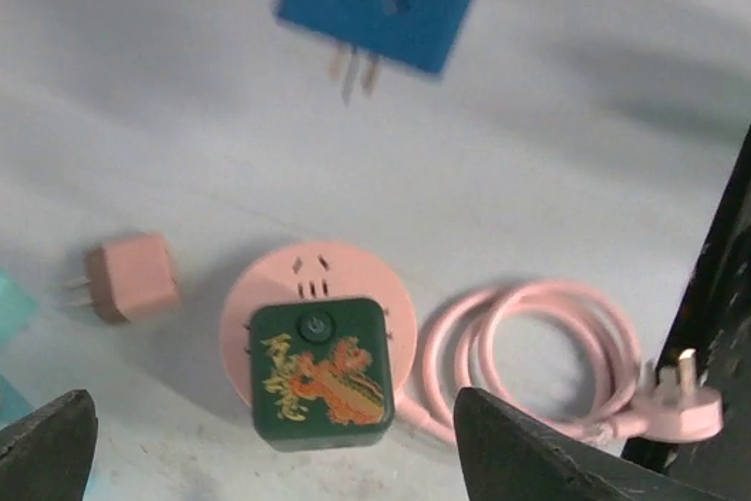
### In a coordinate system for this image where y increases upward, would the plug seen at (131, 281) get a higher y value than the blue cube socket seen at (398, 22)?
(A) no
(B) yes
A

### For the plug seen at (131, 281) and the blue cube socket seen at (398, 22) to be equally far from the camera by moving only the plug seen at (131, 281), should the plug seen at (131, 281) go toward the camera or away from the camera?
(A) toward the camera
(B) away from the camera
A

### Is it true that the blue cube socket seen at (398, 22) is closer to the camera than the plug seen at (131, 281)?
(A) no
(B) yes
B

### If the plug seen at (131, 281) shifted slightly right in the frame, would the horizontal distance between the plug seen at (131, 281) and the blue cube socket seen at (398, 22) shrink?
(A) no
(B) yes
B

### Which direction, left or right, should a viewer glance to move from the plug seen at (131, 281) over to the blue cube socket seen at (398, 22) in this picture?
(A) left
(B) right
B

